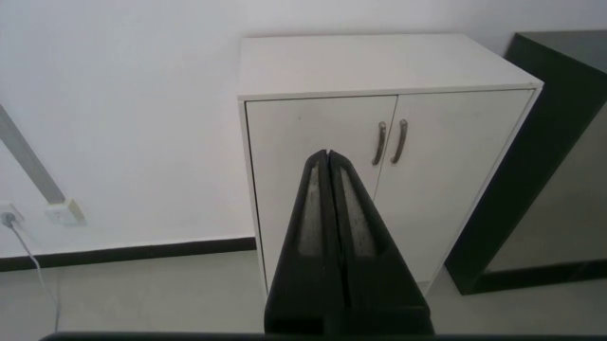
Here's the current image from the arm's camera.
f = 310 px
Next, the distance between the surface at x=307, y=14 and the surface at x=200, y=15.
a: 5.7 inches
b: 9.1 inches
b: 9.1 inches
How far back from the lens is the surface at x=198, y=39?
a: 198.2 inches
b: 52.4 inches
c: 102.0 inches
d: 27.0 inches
d: 27.0 inches
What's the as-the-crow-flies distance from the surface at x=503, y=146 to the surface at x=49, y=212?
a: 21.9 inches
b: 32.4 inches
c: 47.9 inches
c: 47.9 inches
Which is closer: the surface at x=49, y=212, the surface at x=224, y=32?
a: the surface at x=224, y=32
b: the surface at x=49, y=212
a: the surface at x=224, y=32
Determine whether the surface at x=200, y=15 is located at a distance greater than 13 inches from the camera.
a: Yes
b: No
a: Yes
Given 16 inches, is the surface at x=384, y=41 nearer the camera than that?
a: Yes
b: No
b: No
